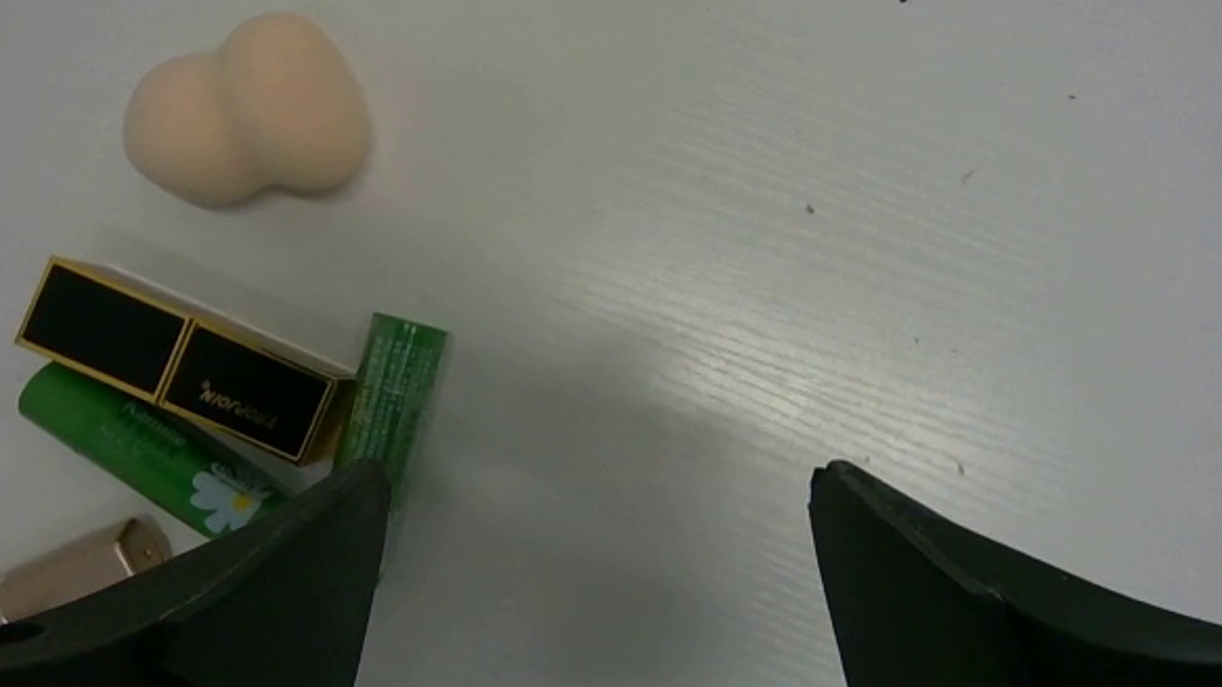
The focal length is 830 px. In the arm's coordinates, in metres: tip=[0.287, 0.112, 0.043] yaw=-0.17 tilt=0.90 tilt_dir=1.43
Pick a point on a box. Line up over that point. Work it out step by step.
Box: pixel (116, 329)
Where the gripper would land: (606, 455)
Offset right in the image ≈ -0.113 m
Offset up in the image ≈ 0.030 m
Image right, in the arm's axes = (cos(yaw), sin(yaw)) = (cos(-0.17), sin(-0.17)) = (0.986, -0.169)
Image up, in the arm's axes = (-sin(yaw), cos(yaw)) = (0.169, 0.986)
Move = offset right × image right + offset up × image up = -0.113 × (0.986, -0.169) + 0.030 × (0.169, 0.986) = (-0.106, 0.049) m
Target = tip + move = (0.287, 0.112) + (-0.106, 0.049) = (0.181, 0.161) m
Distance to move = √((-0.106)² + 0.049²) = 0.117 m
Lined up before the move (within 0.02 m)? 0.117 ≥ 0.02, so no
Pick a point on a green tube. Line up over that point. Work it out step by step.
Green tube: pixel (162, 455)
Where the gripper would land: (606, 455)
Offset right in the image ≈ -0.105 m
Offset up in the image ≈ 0.001 m
Image right, in the arm's axes = (cos(yaw), sin(yaw)) = (cos(-0.17), sin(-0.17)) = (0.986, -0.169)
Image up, in the arm's axes = (-sin(yaw), cos(yaw)) = (0.169, 0.986)
Move = offset right × image right + offset up × image up = -0.105 × (0.986, -0.169) + 0.001 × (0.169, 0.986) = (-0.103, 0.019) m
Target = tip + move = (0.287, 0.112) + (-0.103, 0.019) = (0.184, 0.131) m
Distance to move = √((-0.103)² + 0.019²) = 0.105 m
Lined up before the move (within 0.02 m)? 0.105 ≥ 0.02, so no
